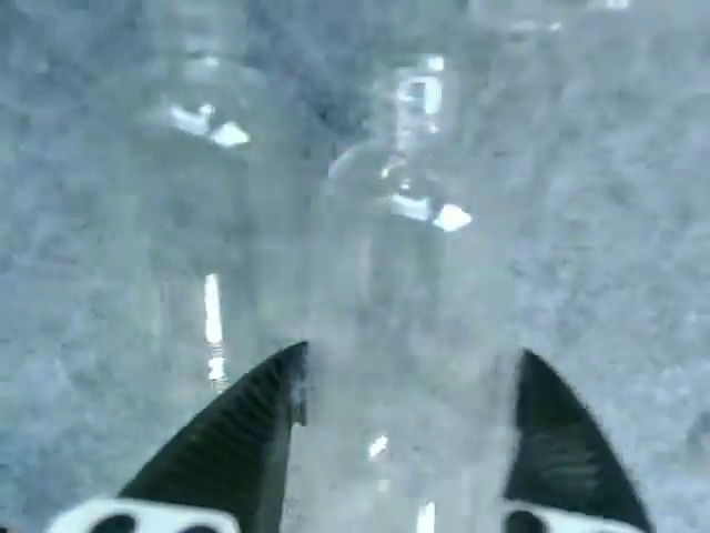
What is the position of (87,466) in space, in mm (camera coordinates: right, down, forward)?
(-96, 68, 172)

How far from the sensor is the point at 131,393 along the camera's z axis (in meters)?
0.162

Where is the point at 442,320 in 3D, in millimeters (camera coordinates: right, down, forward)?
(23, 17, 155)

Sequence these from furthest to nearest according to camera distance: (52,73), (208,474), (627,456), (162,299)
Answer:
(627,456), (162,299), (52,73), (208,474)

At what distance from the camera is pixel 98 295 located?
0.150m

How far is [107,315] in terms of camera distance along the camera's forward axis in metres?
0.152

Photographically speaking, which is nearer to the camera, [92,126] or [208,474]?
[208,474]

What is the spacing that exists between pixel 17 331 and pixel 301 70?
11.7cm

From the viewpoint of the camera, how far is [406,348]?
0.159m

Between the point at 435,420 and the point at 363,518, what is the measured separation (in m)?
0.048

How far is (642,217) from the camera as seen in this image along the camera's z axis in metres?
0.146

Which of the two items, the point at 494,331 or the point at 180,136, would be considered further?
the point at 494,331

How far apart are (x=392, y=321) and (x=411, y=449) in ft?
0.162

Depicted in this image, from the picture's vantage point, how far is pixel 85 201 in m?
0.139

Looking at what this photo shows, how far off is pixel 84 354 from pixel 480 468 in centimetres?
13.6

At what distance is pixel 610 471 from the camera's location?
8.6cm

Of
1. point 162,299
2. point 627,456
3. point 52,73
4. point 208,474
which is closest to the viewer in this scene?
point 208,474

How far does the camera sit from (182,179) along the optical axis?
138mm

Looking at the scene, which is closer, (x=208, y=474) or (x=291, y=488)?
(x=208, y=474)

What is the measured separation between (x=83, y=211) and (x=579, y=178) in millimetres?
139

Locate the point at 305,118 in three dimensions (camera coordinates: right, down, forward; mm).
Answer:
(-17, -39, 133)

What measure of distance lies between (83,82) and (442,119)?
0.305 ft

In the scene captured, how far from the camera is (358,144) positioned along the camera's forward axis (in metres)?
0.136
